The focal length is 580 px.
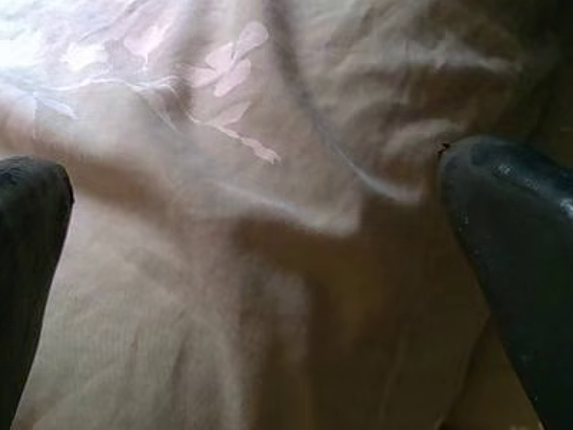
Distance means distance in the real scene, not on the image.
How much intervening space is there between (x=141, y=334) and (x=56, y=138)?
0.08 m

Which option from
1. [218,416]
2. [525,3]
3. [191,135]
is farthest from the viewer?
[525,3]

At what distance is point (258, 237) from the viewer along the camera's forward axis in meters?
0.17

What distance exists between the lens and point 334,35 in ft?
0.72

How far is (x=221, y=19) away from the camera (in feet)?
0.77

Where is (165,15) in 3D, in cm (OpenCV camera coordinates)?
(-5.4, -9.0, 24.7)

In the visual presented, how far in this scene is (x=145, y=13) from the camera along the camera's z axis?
251 millimetres

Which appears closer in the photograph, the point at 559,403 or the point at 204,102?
the point at 559,403

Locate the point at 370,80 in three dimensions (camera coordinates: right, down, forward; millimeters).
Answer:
(31, -49, 208)

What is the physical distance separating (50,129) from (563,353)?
0.18 meters

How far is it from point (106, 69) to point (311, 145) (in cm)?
9.5

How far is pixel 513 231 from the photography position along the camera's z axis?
0.08 meters

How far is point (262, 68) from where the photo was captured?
8.10 inches

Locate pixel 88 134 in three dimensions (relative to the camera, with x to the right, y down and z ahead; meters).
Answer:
(-0.069, -0.028, 0.192)

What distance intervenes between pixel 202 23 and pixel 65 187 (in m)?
0.16

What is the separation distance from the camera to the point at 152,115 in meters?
0.20

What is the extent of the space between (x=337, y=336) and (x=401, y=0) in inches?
5.67

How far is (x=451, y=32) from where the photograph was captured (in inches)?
9.14

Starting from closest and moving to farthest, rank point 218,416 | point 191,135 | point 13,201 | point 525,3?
1. point 13,201
2. point 218,416
3. point 191,135
4. point 525,3

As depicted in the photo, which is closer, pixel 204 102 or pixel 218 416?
pixel 218 416

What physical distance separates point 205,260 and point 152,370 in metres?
0.03

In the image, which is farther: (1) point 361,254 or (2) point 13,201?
(1) point 361,254

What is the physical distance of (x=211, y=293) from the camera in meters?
0.16
